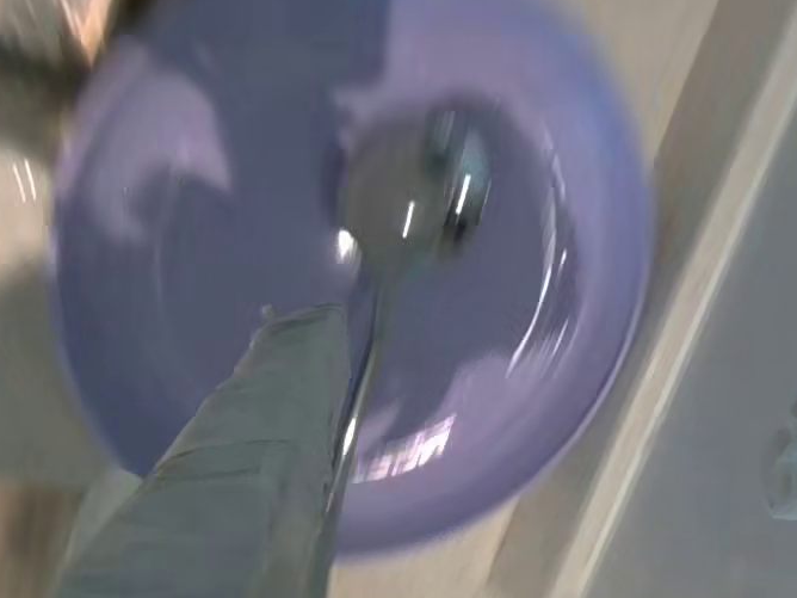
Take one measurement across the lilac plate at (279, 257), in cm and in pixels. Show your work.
Real size ≈ 20.0 cm
Edge pixels: (53, 257), (650, 257)
Apparent size = 650 - 53 = 597 px
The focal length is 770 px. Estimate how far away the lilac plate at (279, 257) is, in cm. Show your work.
Depth = focal length × real size / apparent size = 770 × 20.0 / 597 = 25.8 cm
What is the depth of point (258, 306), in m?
0.256
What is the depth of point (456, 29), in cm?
24.8
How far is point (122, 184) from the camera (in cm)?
21.3
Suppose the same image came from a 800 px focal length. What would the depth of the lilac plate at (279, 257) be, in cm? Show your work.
Depth = focal length × real size / apparent size = 800 × 20.0 / 597 = 26.8 cm
